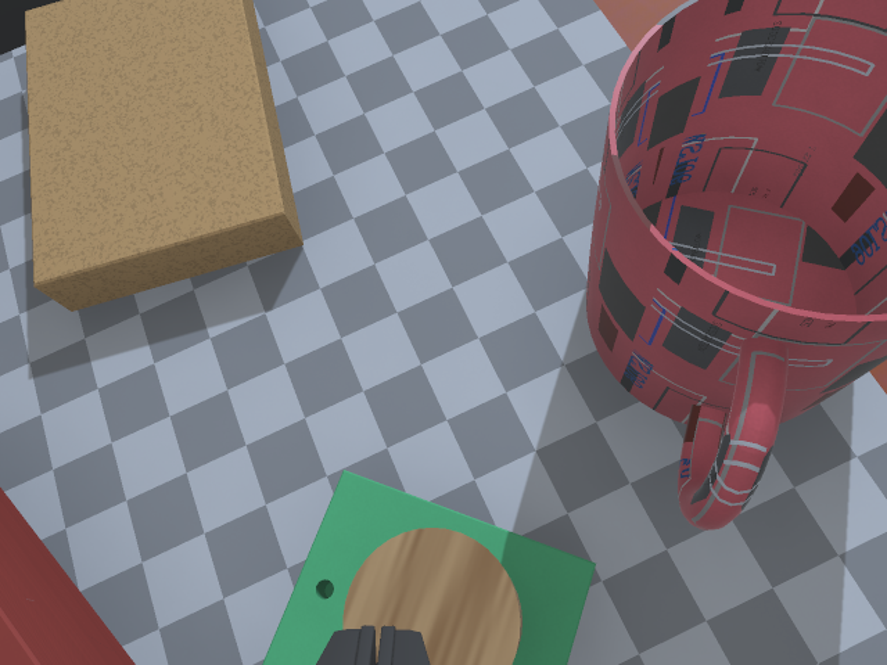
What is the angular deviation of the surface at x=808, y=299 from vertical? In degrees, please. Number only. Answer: 90
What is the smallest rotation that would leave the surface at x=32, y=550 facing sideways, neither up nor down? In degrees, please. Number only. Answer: 0
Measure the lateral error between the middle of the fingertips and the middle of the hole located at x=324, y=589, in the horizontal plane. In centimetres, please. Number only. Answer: 3.9
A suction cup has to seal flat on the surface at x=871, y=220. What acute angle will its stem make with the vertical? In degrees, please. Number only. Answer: 88
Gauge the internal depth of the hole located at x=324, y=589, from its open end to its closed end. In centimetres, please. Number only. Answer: 1.0
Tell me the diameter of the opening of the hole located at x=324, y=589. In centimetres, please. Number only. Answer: 0.5
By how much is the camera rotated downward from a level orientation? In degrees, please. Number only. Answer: 67
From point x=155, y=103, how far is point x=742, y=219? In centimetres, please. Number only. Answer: 22.4
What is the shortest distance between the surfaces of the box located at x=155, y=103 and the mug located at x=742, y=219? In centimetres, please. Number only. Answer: 10.7
